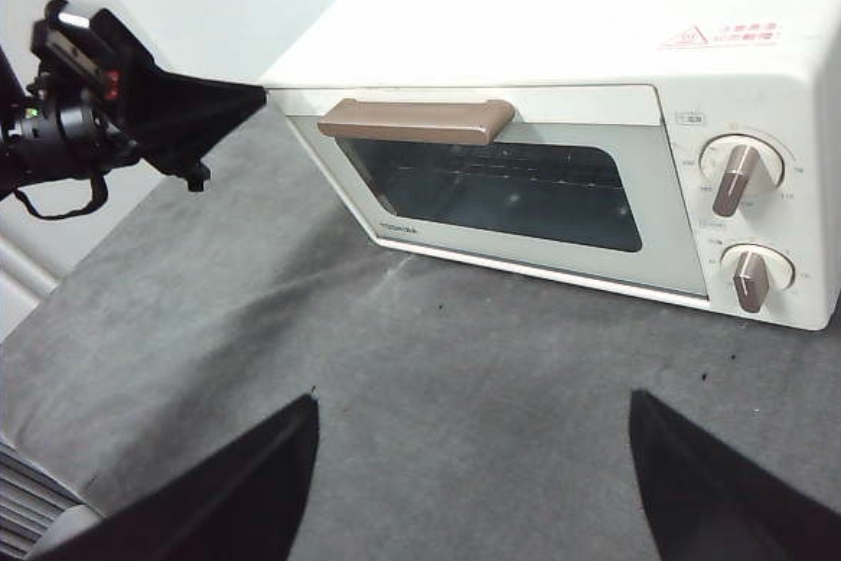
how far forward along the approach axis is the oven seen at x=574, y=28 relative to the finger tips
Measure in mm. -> 250 millimetres
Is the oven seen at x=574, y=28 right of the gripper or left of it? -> right
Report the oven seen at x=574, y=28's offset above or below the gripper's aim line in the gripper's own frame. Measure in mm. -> up: 61 millimetres
